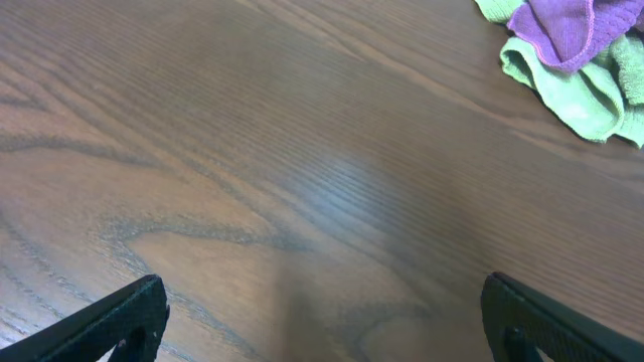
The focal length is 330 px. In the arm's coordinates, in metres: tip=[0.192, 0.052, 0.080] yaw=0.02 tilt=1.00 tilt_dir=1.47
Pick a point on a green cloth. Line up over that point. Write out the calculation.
Green cloth: pixel (594, 97)
Where the gripper would land: (287, 336)
Error right in the image ~ 0.279 m
Error up in the image ~ 0.210 m
Image right, in the arm's axes = (cos(yaw), sin(yaw)) = (cos(0.02), sin(0.02)) = (1.000, 0.020)
Image up, in the arm's axes = (-sin(yaw), cos(yaw)) = (-0.020, 1.000)
Move = error right * image right + error up * image up = 0.279 * (1.000, 0.020) + 0.210 * (-0.020, 1.000) = (0.275, 0.216) m
New position = tip + move = (0.192, 0.052) + (0.275, 0.216) = (0.467, 0.268) m
Distance to move = sqrt(0.275**2 + 0.216**2) = 0.350 m
Lined up before the move (within 0.02 m)? 0.350 >= 0.02, so no
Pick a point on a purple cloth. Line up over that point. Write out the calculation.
Purple cloth: pixel (569, 28)
Where the gripper would land: (287, 336)
Error right in the image ~ 0.237 m
Error up in the image ~ 0.252 m
Image right, in the arm's axes = (cos(yaw), sin(yaw)) = (cos(0.02), sin(0.02)) = (1.000, 0.020)
Image up, in the arm's axes = (-sin(yaw), cos(yaw)) = (-0.020, 1.000)
Move = error right * image right + error up * image up = 0.237 * (1.000, 0.020) + 0.252 * (-0.020, 1.000) = (0.232, 0.257) m
New position = tip + move = (0.192, 0.052) + (0.232, 0.257) = (0.424, 0.309) m
Distance to move = sqrt(0.232**2 + 0.257**2) = 0.346 m
Lined up before the move (within 0.02 m)? 0.346 >= 0.02, so no
